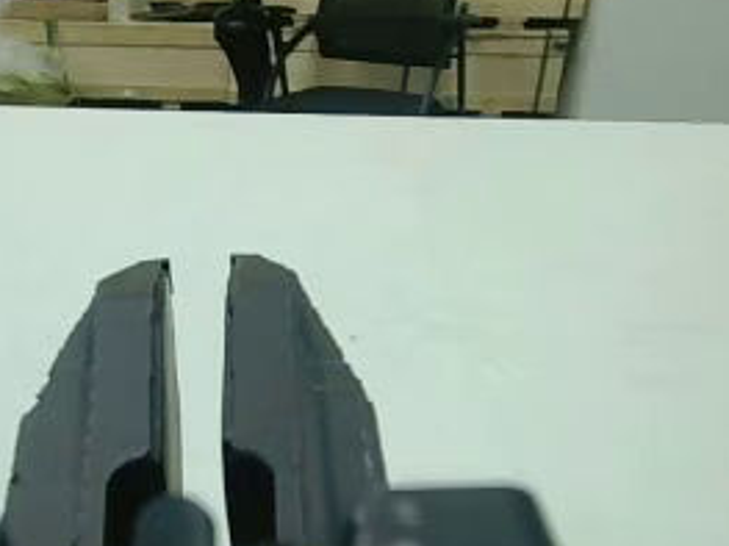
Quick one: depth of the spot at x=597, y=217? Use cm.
approximately 47.1 cm
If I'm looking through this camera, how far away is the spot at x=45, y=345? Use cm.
approximately 29.2 cm
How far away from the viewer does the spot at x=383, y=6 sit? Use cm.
approximately 247.2 cm
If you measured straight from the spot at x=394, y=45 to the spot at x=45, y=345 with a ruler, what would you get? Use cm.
approximately 229.4 cm
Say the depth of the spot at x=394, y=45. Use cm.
approximately 247.3 cm
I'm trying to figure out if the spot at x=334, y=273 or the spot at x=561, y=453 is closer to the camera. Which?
the spot at x=561, y=453
